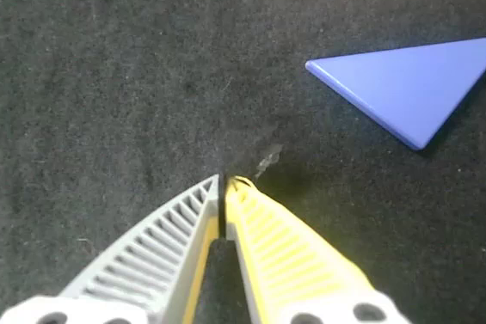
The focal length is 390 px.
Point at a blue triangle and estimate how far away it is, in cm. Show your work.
Location: (415, 89)
Edge pixels: (407, 47), (420, 149)
Span in the image = √((420 - 407)² + (149 - 47)²) = 103 px
Actual span ≈ 3.5 cm
Distance = focal length · actual span / span in the image = 390 · 3.5 / 103 = 13.3 cm
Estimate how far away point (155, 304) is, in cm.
7.7
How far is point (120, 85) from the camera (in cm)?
14.5
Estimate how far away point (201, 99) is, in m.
0.141
